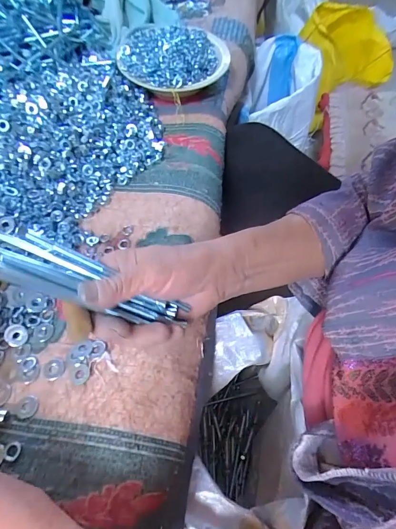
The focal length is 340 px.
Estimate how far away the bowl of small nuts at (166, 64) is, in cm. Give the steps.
Edges: (115, 59), (230, 59)
Physical span ≈ 18.1 cm
Span in the image = 230 - 115 = 115 px
Distance from the camera = focal length * physical span / span in the image = 340 * 18.1 / 115 = 53.5 cm
